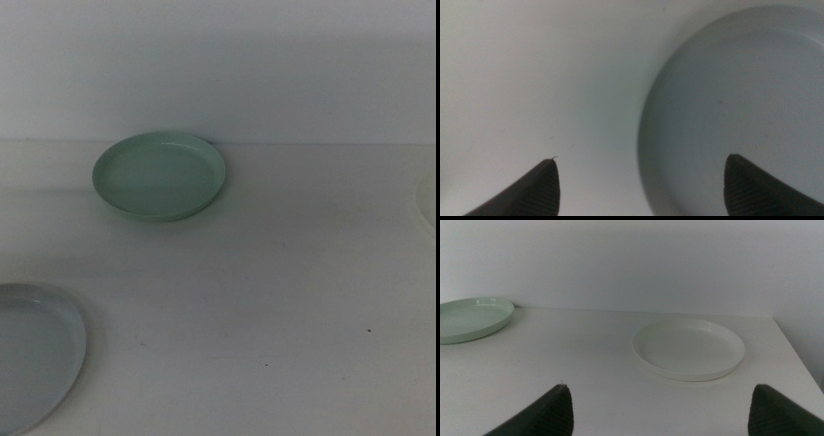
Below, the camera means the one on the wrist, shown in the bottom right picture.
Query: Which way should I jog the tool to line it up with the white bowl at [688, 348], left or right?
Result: right
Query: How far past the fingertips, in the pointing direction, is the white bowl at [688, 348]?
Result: 361 mm
